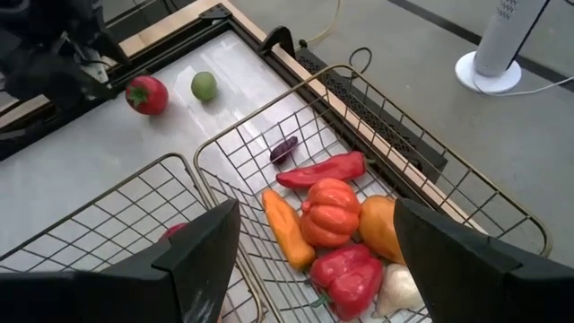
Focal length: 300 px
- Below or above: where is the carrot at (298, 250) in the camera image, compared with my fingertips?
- below
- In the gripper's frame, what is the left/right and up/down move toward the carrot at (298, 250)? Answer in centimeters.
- 0.2 cm to the left / 16.8 cm down
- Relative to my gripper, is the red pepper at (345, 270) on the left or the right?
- right
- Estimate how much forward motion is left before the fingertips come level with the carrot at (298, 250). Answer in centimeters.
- 20.0 cm
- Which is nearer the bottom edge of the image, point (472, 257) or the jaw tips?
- point (472, 257)
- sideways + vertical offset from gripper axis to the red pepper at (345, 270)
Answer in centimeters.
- 4.6 cm to the right / 15.7 cm down
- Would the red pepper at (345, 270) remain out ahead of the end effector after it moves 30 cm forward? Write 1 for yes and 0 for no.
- 0
